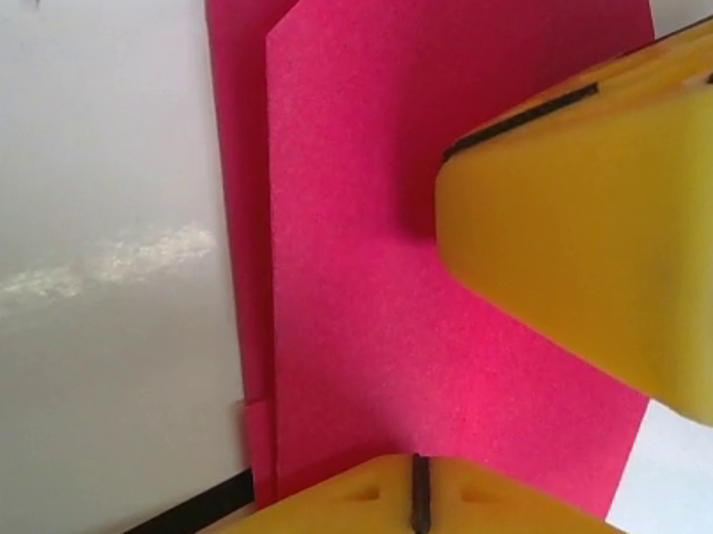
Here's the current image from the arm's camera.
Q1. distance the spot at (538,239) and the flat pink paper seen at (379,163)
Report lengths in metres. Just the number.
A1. 0.028

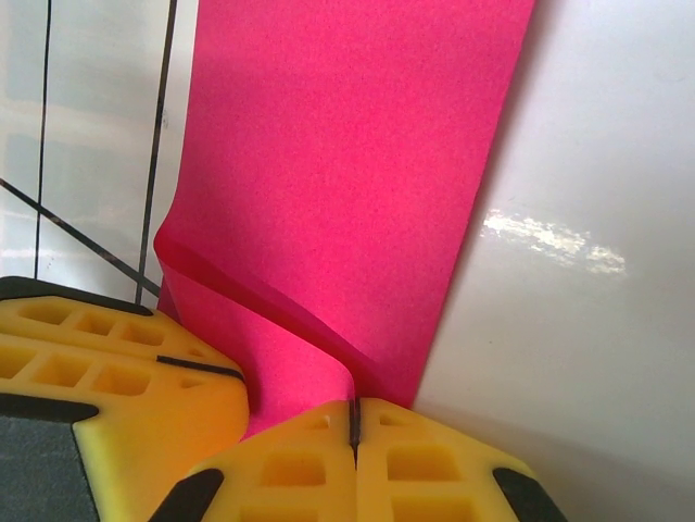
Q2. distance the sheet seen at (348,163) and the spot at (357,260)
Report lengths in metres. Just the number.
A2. 0.021

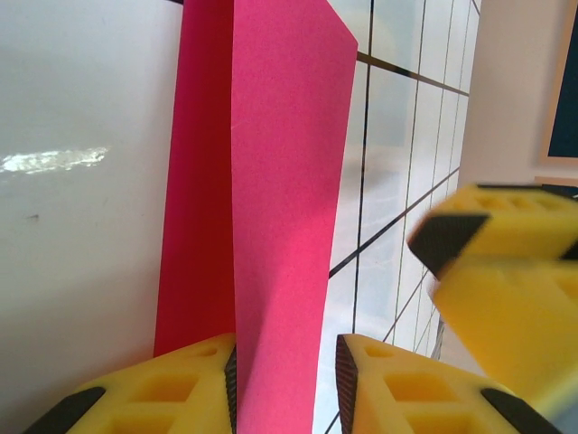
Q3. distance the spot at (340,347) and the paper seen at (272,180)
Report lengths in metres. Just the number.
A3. 0.053

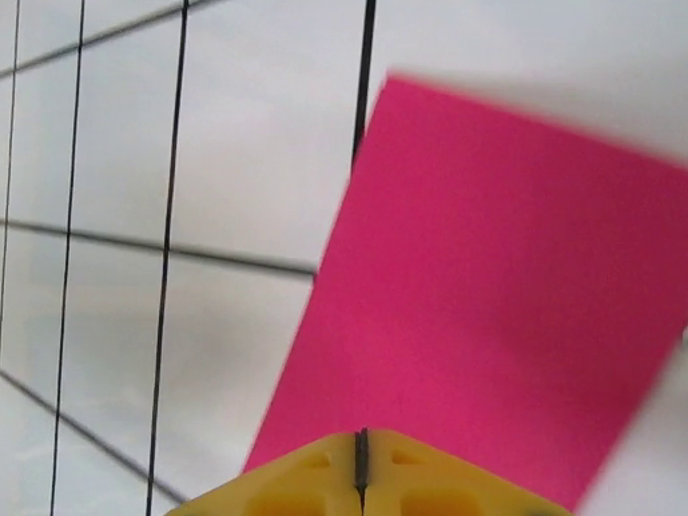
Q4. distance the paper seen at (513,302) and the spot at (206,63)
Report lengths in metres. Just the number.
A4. 0.153

